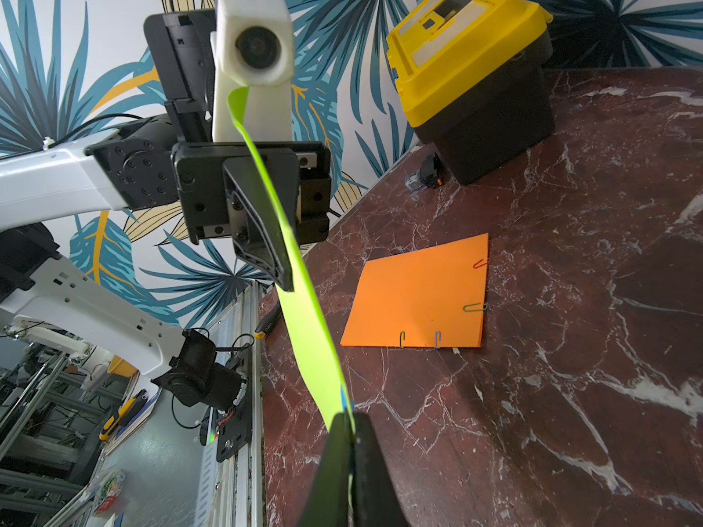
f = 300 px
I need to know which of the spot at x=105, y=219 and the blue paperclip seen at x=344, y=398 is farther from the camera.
The spot at x=105, y=219.
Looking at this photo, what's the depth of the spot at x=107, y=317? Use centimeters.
Roughly 38.2 centimeters.
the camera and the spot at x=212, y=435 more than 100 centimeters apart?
No.
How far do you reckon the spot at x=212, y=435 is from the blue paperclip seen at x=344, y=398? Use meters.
Roughly 0.550 meters.
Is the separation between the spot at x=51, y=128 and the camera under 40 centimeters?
No.
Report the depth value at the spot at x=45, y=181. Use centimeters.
Roughly 25.1 centimeters.
